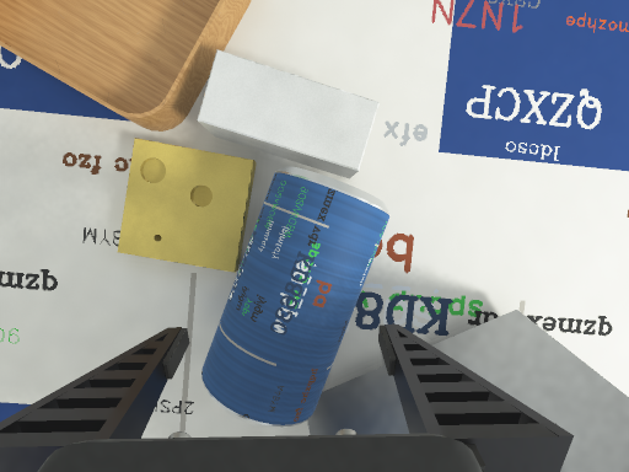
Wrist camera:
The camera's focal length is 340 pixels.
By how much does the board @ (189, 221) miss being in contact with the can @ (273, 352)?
about 0.01 meters
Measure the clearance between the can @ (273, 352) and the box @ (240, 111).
about 0.01 meters
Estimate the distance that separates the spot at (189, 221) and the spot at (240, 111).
about 0.07 meters
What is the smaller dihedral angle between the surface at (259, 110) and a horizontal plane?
about 0°
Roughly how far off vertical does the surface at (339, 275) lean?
about 63°
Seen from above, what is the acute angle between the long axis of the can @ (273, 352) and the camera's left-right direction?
about 69°
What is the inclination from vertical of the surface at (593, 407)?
about 19°
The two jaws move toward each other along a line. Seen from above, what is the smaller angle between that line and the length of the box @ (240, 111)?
about 17°
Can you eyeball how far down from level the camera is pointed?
about 86°
